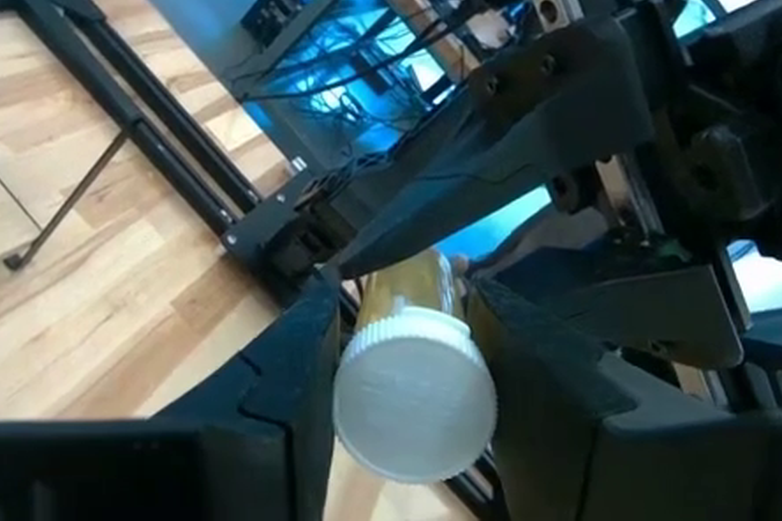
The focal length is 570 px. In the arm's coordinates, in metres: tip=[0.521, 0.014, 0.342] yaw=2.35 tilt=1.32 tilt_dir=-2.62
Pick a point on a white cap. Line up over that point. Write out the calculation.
White cap: at (416, 398)
Going straight down, the gripper lands at: (400, 309)
Error right in the image ≈ -0.004 m
Error up in the image ≈ -0.023 m
Image right, in the arm's axes = (cos(yaw), sin(yaw)) = (cos(2.35), sin(2.35)) = (-0.703, 0.711)
Image up, in the arm's axes = (-sin(yaw), cos(yaw)) = (-0.711, -0.703)
Move = error right * image right + error up * image up = -0.004 * (-0.703, 0.711) + (-0.023) * (-0.711, -0.703) = (0.019, 0.013) m
Goal = tip + move = (0.521, 0.014) + (0.019, 0.013) = (0.540, 0.027) m
Distance to move = sqrt(0.019^2 + 0.013^2) = 0.023 m
Lined up to begin with (within 0.02 m)? 0.023 >= 0.02, so no
